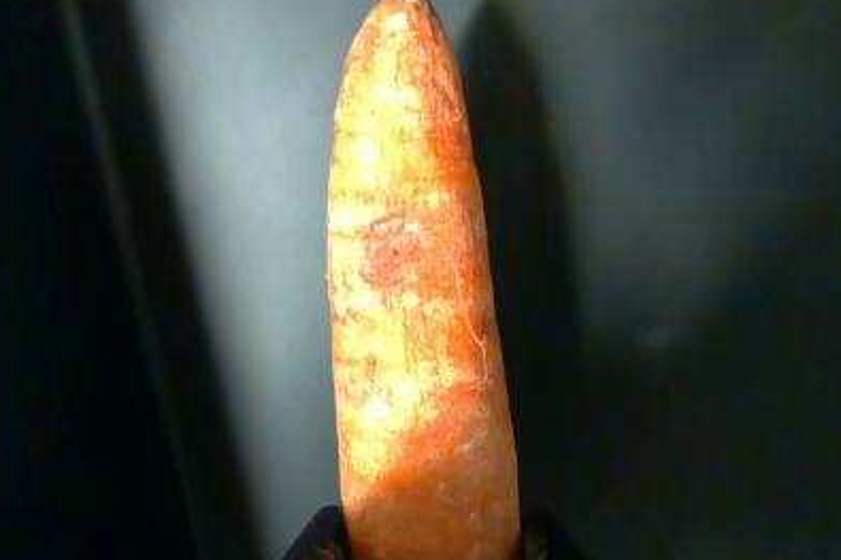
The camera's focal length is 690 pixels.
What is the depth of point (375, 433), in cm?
8.1
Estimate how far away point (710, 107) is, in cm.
10.3
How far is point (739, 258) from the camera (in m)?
0.11
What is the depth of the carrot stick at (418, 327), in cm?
8.6
